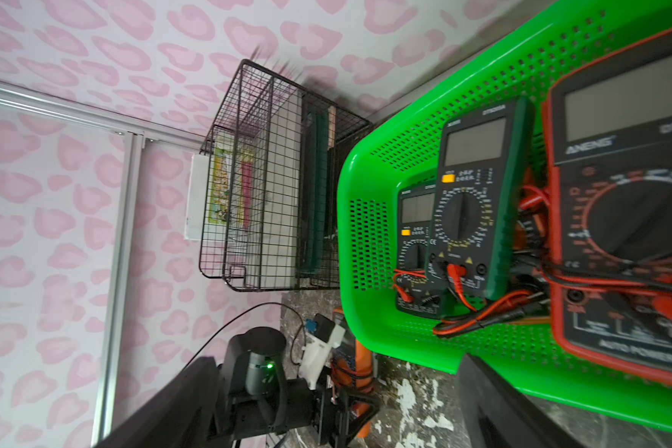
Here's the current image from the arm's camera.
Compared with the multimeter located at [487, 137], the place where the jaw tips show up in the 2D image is lower.
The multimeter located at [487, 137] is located 238 mm from the end effector's fingertips.
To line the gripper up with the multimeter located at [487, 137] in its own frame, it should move 139 mm to the right and 51 mm up.
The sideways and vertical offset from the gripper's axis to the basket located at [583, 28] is 184 mm to the right and 126 mm up.
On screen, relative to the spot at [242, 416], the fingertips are higher.
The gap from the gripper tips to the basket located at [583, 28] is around 282 mm.
